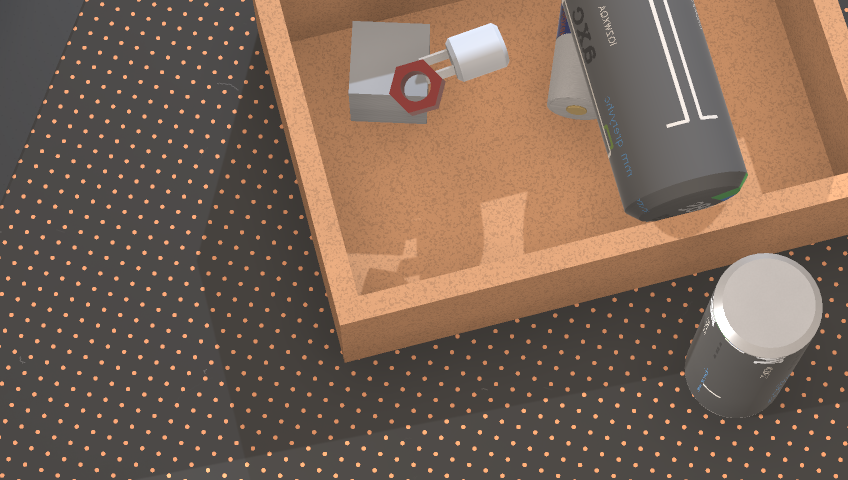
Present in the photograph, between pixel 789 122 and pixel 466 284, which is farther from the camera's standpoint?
pixel 789 122

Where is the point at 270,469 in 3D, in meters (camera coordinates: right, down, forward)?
(-0.082, 0.122, 1.214)

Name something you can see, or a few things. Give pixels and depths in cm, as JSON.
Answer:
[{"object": "can", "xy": [752, 334], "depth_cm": 109.8}, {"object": "block", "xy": [380, 66], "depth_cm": 123.5}]

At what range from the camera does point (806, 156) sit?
126.5 centimetres

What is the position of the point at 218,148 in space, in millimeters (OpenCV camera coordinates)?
(-114, -51, 1269)

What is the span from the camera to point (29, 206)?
1258 mm

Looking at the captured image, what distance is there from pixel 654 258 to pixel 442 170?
13.7 centimetres

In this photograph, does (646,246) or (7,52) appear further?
(7,52)

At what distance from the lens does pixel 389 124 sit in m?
1.27

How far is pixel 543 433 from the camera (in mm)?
1220

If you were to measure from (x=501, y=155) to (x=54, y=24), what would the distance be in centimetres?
86.7

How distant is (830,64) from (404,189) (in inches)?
9.46

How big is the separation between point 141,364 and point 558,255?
0.24 meters

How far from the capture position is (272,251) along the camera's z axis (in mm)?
1251

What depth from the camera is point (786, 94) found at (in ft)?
4.19

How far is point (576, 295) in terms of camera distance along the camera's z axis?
4.021 feet

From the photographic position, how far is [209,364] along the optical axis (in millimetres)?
1231

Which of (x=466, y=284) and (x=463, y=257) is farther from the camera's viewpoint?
(x=463, y=257)
